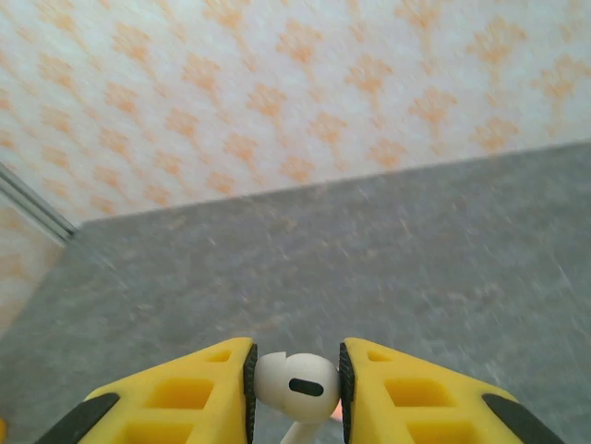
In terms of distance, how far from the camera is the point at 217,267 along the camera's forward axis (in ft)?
1.78

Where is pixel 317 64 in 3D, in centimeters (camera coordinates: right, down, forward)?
(2.3, -19.4, 45.3)

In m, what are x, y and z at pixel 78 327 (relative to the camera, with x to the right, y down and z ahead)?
(-0.345, 0.171, 0.561)

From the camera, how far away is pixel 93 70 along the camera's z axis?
0.51 m

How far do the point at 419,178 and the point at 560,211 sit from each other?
17.6cm

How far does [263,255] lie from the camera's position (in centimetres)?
52.8

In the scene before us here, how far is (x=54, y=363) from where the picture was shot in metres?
0.53

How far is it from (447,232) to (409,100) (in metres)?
0.18

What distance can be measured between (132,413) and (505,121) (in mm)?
531

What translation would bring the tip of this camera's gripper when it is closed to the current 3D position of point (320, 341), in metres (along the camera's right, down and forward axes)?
(0.024, 0.103, 0.314)

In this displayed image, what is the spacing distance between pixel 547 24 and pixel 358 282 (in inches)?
13.72

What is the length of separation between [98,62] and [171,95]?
10.5cm

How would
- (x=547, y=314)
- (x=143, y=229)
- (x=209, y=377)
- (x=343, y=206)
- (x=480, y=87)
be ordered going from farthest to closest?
(x=143, y=229) → (x=343, y=206) → (x=480, y=87) → (x=547, y=314) → (x=209, y=377)

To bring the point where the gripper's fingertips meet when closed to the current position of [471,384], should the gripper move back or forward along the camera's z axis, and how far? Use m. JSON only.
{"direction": "back", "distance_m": 0.027}

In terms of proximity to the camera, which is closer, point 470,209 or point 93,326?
point 470,209

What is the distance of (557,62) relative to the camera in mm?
407

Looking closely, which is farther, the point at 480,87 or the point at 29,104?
the point at 29,104

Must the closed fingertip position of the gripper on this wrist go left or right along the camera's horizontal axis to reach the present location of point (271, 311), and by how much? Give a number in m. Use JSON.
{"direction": "left", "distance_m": 0.036}

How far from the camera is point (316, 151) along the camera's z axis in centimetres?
55.2

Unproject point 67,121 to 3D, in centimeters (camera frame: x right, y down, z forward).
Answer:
(-37.8, -15.9, 58.5)

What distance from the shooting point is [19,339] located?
23.26 inches

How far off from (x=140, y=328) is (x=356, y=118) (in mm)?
426

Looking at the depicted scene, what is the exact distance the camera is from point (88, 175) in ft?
2.22

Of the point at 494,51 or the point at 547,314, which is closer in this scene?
the point at 547,314

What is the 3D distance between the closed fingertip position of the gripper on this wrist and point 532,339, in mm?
334

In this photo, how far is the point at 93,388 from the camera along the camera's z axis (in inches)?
18.56

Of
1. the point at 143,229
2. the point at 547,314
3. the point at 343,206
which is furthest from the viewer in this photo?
the point at 143,229
